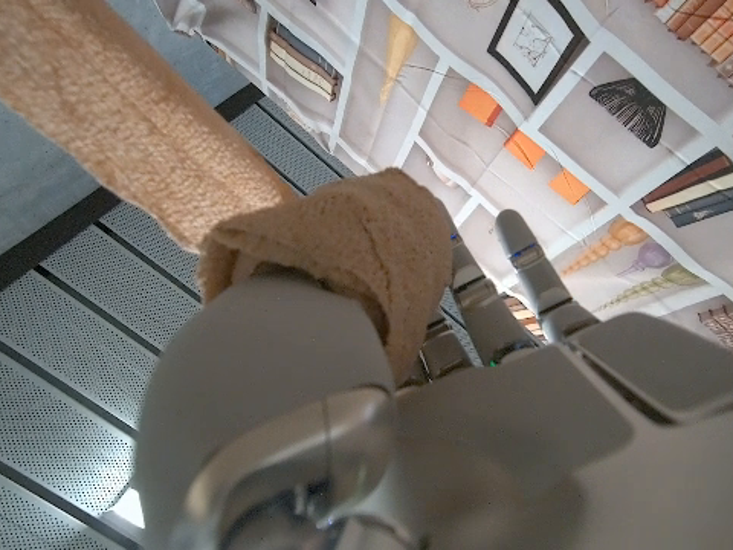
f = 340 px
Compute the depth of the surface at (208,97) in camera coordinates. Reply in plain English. Measured from the camera, the surface at (208,97) is 58.5 inches away.
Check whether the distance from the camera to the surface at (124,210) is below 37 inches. No
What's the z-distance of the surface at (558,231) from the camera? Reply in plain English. The scene depth at the surface at (558,231) is 23.4 inches.
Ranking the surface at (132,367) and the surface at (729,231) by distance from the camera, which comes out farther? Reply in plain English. Between the surface at (132,367) and the surface at (729,231), the more distant from the lens is the surface at (132,367).
